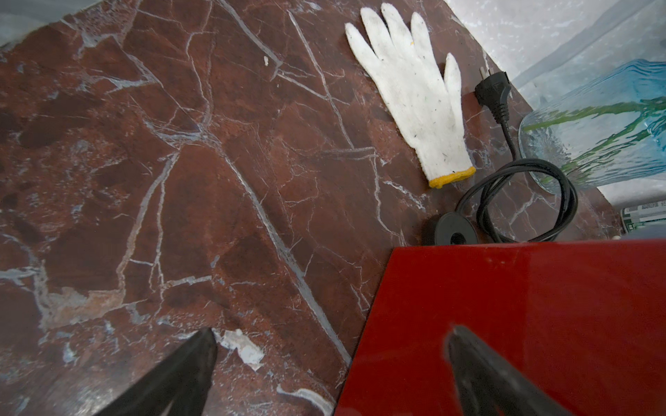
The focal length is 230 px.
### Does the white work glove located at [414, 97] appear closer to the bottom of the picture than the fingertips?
No.

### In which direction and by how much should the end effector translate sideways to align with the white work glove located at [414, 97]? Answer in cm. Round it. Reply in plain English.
The lateral shift required before the jaws line up with the white work glove located at [414, 97] is 9 centimetres to the right.

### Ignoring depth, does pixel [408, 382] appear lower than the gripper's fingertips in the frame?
Yes.

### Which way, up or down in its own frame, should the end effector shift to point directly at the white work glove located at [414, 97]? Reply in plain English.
To aim directly at the white work glove located at [414, 97], the end effector must shift, in its own frame, up.

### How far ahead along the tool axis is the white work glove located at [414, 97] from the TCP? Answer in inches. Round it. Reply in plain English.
The white work glove located at [414, 97] lies ahead of the gripper tips, along the gripper axis, by 9 inches.

